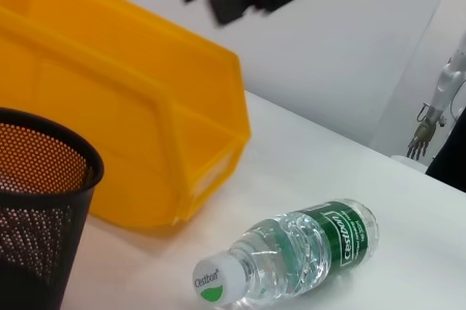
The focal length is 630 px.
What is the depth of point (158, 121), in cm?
40.4
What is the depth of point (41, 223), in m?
0.287
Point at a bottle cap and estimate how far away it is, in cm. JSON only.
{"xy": [219, 275], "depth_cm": 39.0}
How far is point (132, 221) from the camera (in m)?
0.448
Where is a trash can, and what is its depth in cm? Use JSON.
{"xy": [49, 169], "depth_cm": 34.3}
